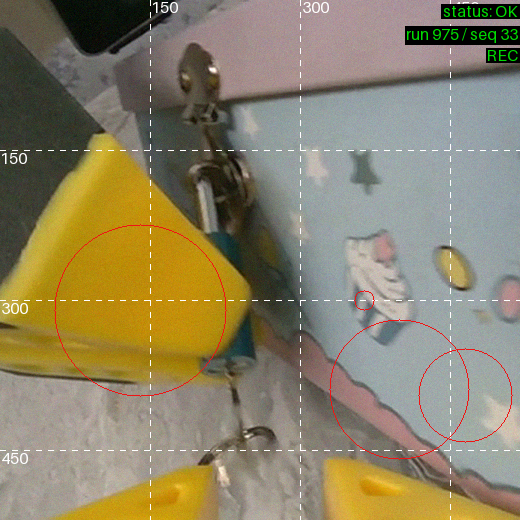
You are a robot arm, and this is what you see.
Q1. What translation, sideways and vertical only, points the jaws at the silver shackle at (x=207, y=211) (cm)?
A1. 1.2 cm to the left, 3.3 cm up

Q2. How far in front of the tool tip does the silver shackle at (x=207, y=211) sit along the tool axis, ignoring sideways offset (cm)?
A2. approx. 3.9 cm

